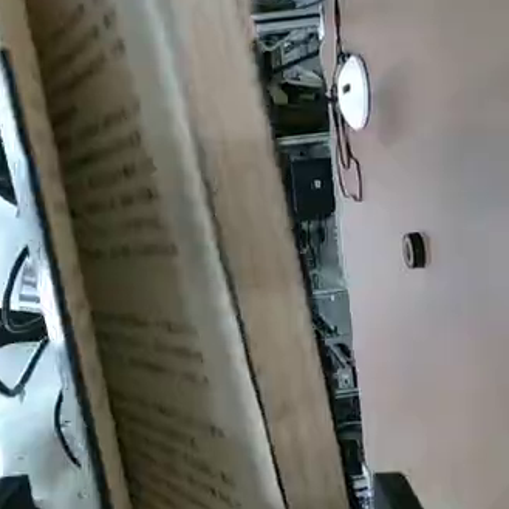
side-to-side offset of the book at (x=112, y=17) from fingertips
1.4 centimeters to the left
